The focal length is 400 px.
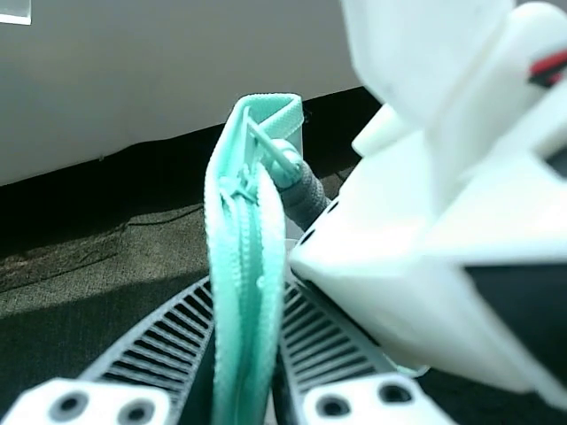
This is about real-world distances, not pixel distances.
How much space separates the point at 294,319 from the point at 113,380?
41 millimetres

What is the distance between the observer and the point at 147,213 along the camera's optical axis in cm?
45.3

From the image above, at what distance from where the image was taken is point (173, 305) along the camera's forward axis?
0.350 feet

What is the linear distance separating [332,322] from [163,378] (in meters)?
0.039

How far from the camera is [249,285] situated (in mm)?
93

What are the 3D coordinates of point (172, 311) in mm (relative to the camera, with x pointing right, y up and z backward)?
(-27, -27, -104)

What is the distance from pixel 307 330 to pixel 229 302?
0.019 m

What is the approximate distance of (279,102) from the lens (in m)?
0.129

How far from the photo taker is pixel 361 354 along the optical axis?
8.7 cm

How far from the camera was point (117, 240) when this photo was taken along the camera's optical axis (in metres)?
0.446

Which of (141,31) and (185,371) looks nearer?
(185,371)

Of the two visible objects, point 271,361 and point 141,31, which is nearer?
point 271,361

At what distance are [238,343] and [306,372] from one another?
0.016 meters

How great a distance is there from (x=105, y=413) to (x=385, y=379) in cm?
5.4

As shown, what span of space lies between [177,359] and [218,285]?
0.068 feet

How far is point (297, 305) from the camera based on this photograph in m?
0.100

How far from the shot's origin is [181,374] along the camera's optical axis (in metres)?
0.088

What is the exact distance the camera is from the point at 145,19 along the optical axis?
29.9 centimetres

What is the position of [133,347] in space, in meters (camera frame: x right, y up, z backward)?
(-0.032, -0.031, -0.090)

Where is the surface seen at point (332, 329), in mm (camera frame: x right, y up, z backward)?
(12, -28, -90)
